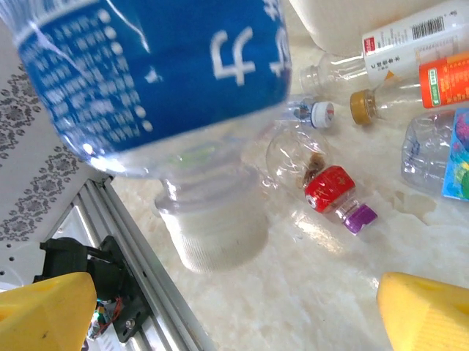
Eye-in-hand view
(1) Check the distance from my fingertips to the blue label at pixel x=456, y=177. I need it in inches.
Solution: around 9.8 inches
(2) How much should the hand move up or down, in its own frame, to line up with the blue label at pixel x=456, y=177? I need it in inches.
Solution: 1.4 inches down
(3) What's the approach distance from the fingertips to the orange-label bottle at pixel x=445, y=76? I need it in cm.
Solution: around 21.9 centimetres
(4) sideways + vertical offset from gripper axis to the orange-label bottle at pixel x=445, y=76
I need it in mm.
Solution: 202 millimetres right; 42 millimetres up
